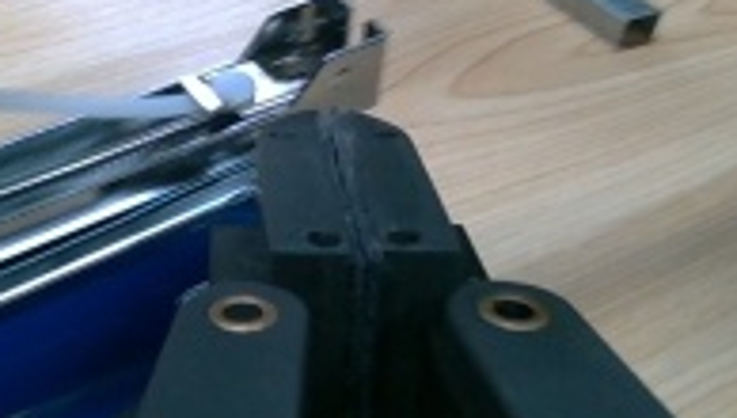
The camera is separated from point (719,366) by 0.14m.
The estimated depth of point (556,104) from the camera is 0.19m.
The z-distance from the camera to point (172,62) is 0.18m.
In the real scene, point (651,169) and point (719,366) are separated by 0.05m, point to point.
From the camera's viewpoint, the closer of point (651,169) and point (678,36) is point (651,169).
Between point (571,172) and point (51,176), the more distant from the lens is point (571,172).
